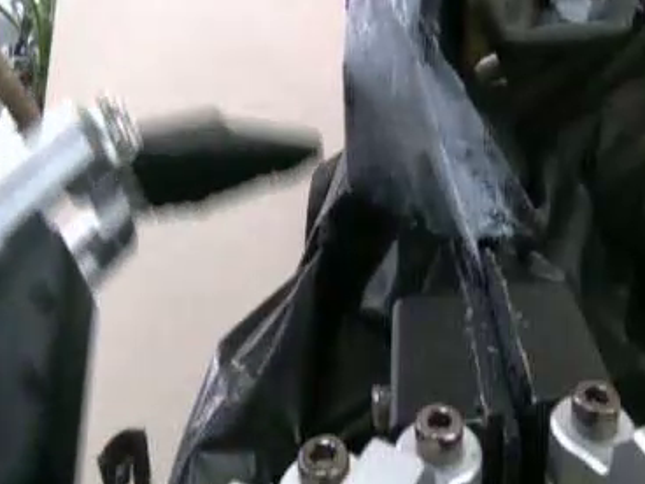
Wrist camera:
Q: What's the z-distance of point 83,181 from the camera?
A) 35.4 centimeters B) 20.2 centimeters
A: B
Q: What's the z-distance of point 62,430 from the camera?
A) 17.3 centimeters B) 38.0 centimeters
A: A
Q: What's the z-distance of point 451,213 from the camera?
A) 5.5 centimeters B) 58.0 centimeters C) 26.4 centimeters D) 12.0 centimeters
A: D
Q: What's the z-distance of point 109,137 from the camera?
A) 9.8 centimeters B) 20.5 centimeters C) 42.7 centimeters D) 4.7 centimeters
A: B
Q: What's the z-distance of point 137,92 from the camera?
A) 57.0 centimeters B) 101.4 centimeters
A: A
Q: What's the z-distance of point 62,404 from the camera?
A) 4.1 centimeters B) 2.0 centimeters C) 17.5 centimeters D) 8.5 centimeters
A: C
